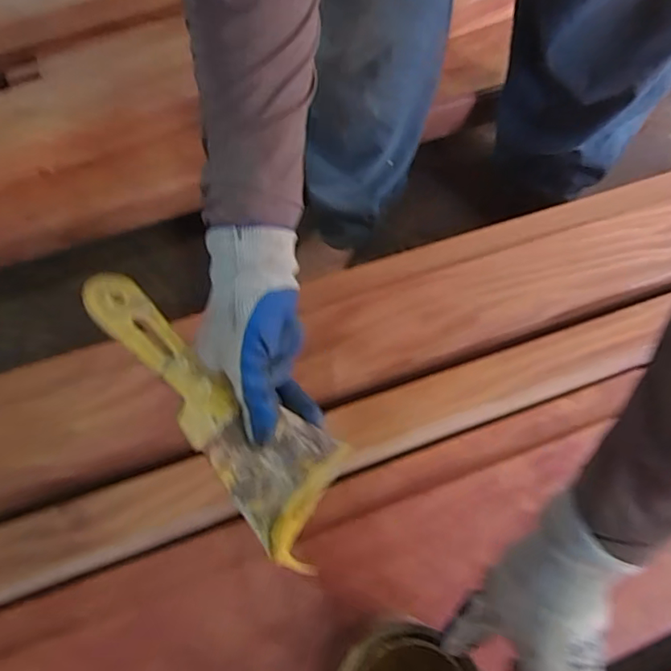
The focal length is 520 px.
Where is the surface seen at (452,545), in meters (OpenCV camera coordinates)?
(0.116, 0.208, 0.517)

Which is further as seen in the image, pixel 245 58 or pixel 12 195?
pixel 12 195

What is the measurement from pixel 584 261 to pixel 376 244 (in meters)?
0.33

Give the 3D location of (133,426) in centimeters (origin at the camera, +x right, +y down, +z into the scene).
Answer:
(-19.5, 8.8, 50.2)

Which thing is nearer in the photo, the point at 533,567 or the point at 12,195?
the point at 533,567

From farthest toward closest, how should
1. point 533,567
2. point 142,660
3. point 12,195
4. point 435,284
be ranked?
point 12,195 → point 435,284 → point 142,660 → point 533,567

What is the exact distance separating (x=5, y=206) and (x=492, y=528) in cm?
73.2

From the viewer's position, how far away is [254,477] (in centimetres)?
32.6

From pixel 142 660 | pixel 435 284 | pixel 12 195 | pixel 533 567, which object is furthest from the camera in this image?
pixel 12 195

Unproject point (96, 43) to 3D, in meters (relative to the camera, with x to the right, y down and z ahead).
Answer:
(-0.374, -0.457, 0.817)

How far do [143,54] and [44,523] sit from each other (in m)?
0.67

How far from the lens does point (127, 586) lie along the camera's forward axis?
0.51m

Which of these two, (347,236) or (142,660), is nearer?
(142,660)

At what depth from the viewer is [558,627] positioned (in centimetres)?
29.9

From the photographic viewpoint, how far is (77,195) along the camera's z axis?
71.9 centimetres

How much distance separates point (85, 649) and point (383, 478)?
1.058 ft

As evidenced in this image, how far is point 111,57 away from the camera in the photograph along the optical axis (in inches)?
30.96

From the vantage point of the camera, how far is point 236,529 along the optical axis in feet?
1.73

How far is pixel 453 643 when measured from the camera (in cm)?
35.1

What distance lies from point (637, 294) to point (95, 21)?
906 mm

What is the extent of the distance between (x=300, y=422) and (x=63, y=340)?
53.6 cm

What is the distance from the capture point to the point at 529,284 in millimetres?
592

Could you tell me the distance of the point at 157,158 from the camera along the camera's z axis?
0.73 meters
